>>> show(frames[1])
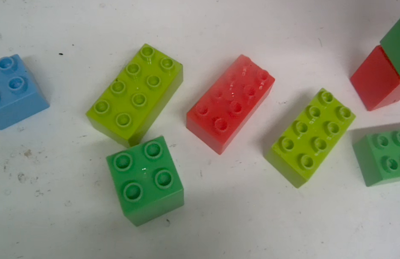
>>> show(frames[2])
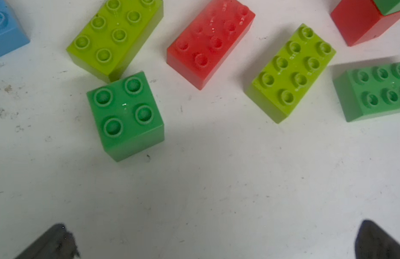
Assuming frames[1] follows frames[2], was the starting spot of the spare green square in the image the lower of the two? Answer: no
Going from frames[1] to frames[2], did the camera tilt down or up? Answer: down
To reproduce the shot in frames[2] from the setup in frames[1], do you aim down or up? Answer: down
